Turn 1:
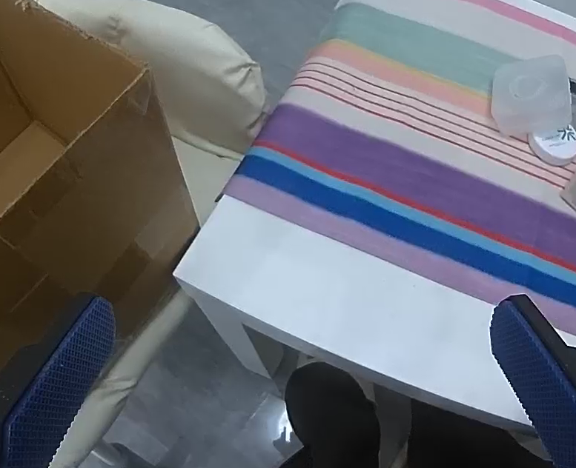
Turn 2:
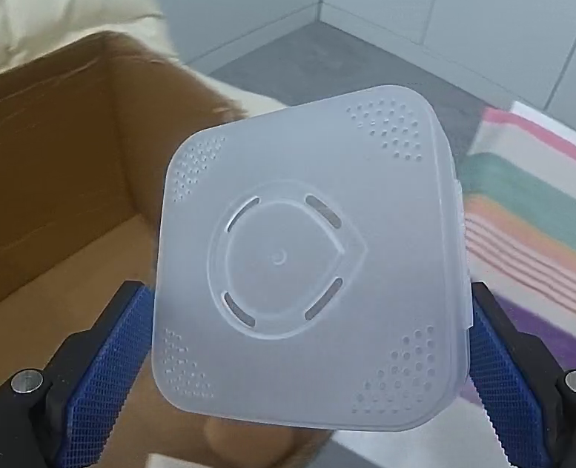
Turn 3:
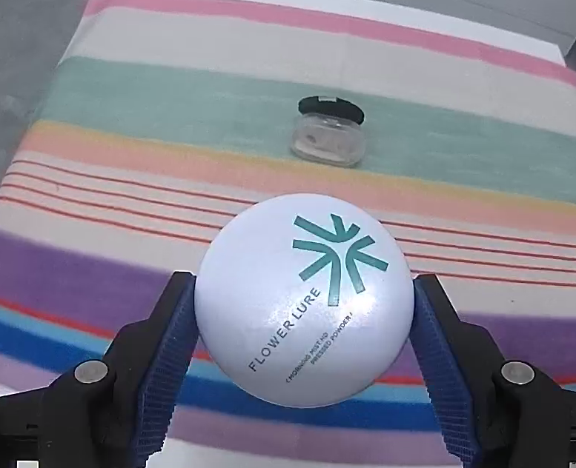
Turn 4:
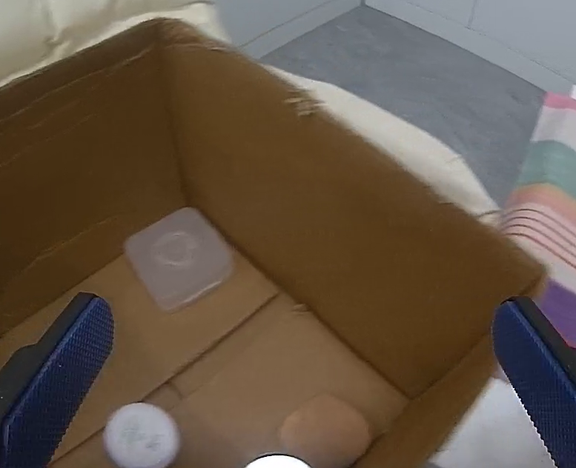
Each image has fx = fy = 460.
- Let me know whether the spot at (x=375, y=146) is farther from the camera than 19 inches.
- Nope
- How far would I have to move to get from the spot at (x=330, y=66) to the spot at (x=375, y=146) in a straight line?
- Approximately 45.9 inches
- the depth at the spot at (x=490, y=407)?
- Approximately 11.9 inches
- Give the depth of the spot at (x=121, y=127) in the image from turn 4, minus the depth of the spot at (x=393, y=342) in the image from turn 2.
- 9.2 inches
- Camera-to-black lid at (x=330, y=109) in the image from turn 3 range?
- Approximately 13.1 inches
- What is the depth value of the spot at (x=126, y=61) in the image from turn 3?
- Approximately 15.3 inches
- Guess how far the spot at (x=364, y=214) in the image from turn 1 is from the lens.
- Approximately 14.6 inches
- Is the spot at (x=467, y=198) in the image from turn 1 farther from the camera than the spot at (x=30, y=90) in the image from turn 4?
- Yep
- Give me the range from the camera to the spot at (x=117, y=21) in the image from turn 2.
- Approximately 17.0 inches
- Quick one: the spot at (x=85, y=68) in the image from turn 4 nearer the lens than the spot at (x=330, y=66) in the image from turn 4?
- Yep
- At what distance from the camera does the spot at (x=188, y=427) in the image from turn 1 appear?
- Approximately 28.3 inches
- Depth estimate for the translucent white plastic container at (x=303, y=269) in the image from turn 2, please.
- Approximately 4.1 inches
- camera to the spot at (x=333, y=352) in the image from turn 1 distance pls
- Approximately 12.8 inches
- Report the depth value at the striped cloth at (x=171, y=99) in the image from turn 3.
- Approximately 14.7 inches
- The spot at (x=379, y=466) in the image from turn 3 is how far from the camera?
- Approximately 10.3 inches
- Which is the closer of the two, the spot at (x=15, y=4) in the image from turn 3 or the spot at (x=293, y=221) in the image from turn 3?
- The spot at (x=293, y=221) in the image from turn 3
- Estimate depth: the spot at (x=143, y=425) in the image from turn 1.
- Approximately 28.2 inches
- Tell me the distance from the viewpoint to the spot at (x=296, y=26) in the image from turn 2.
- Approximately 59.4 inches
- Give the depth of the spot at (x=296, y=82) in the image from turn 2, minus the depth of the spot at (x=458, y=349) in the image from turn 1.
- 39.6 inches
